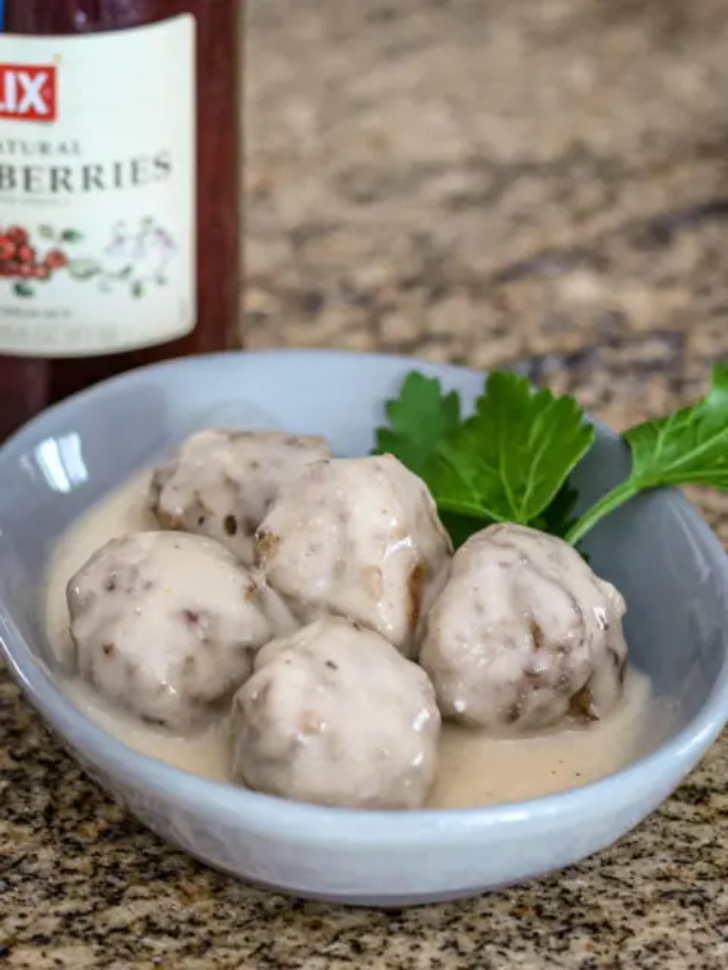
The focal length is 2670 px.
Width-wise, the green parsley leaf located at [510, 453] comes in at 3.7 cm.
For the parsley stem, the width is 0.3 cm.
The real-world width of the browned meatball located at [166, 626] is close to 3.7 cm.
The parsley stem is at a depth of 56.2 cm.
